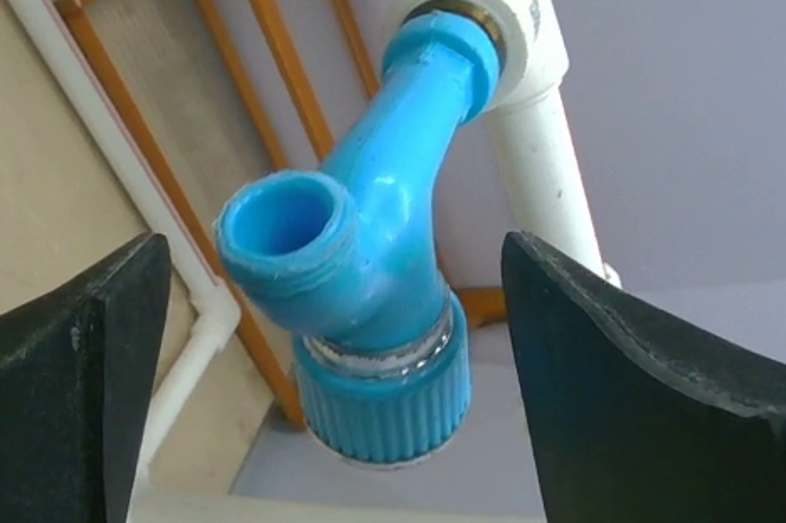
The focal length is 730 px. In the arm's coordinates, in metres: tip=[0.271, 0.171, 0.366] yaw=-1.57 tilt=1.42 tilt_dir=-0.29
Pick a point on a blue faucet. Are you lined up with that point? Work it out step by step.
Blue faucet: pixel (322, 231)
Spot straight below the gripper: left of the picture
Offset right in the picture ≈ -0.038 m (measured parallel to the ground, though from here the point appears right of the landing spot)
Offset up in the picture ≈ -0.009 m
Picture right, in the arm's axes = (cos(yaw), sin(yaw)) = (cos(-1.57), sin(-1.57)) = (0.001, -1.000)
Picture up, in the arm's axes = (-sin(yaw), cos(yaw)) = (1.000, 0.001)
Move = offset right × picture right + offset up × picture up = -0.038 × (0.001, -1.000) + (-0.009) × (1.000, 0.001) = (-0.009, 0.038) m
Target = tip + move = (0.271, 0.171) + (-0.009, 0.038) = (0.262, 0.209) m
Length of the move = √((-0.009)² + 0.038²) = 0.039 m
Lined up (within 0.02 m)? 0.039 ≥ 0.02, so no
